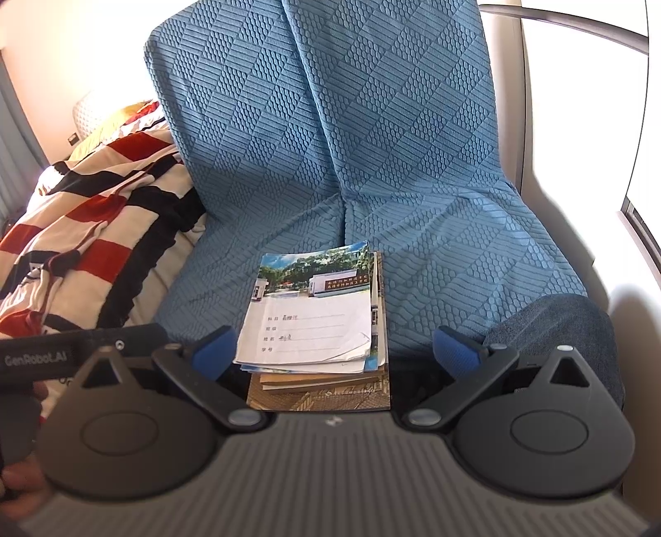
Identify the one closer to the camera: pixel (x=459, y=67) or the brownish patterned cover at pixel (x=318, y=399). The brownish patterned cover at pixel (x=318, y=399).
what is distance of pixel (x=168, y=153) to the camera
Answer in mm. 709 millimetres.
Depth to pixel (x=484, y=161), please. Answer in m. 0.580 metres.
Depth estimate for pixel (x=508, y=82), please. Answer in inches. 20.4 inches.
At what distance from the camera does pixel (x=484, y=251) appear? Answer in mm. 451 millimetres.
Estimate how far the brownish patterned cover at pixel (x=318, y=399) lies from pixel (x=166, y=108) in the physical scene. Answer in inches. 27.0 inches.
